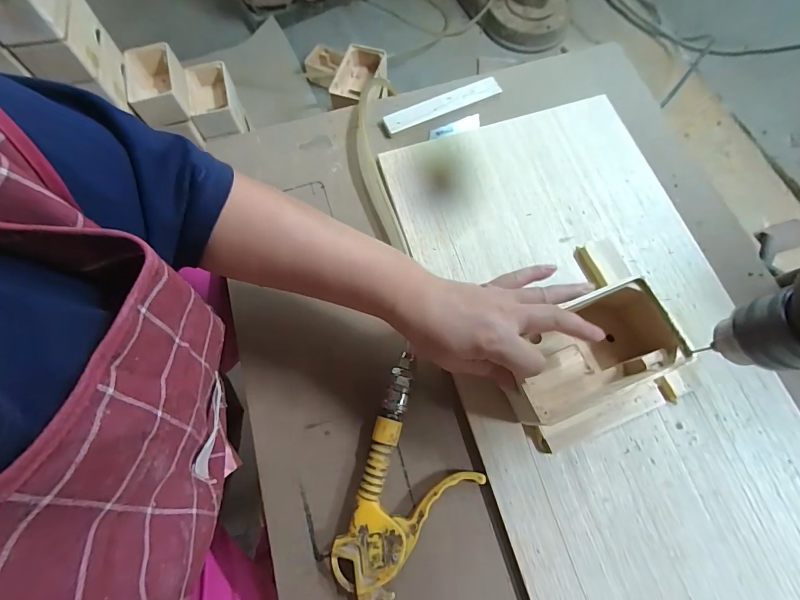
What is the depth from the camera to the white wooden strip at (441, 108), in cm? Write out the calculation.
Opposite edges: (384, 127), (497, 82)
Physical size across the view ≈ 13.5 cm
Size in pixels = sqrt((497 - 384)^2 + (127 - 82)^2) = 122 px
Focal length ≈ 370 px
Depth = focal length * physical size / size in pixels = 370 * 13.5 / 122 = 40.9 cm
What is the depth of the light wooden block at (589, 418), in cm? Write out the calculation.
Opposite edges: (533, 441), (662, 394)
Physical size across the view ≈ 11.1 cm
Size in pixels = sqrt((662 - 533)^2 + (441 - 394)^2) = 137 px
Depth = focal length * physical size / size in pixels = 370 * 11.1 / 137 = 30.0 cm
